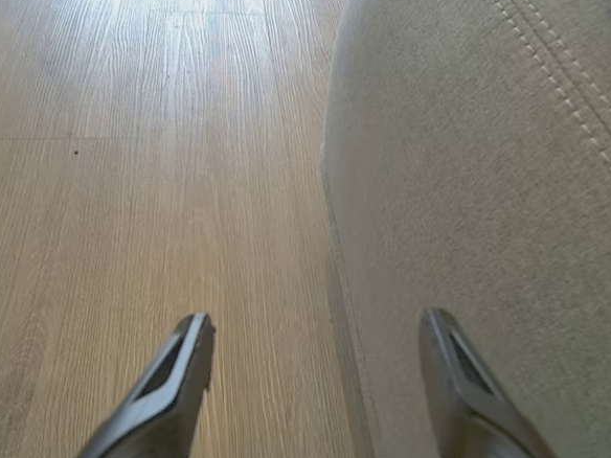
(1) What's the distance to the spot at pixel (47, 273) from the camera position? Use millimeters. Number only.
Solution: 494
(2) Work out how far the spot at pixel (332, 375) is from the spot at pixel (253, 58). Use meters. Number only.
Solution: 0.492
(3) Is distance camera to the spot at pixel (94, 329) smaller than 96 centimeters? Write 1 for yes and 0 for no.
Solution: 1
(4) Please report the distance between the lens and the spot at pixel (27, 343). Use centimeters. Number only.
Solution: 44.7
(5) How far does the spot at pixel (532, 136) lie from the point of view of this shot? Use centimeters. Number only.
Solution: 17.1
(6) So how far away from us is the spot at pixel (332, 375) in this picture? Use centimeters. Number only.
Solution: 44.7
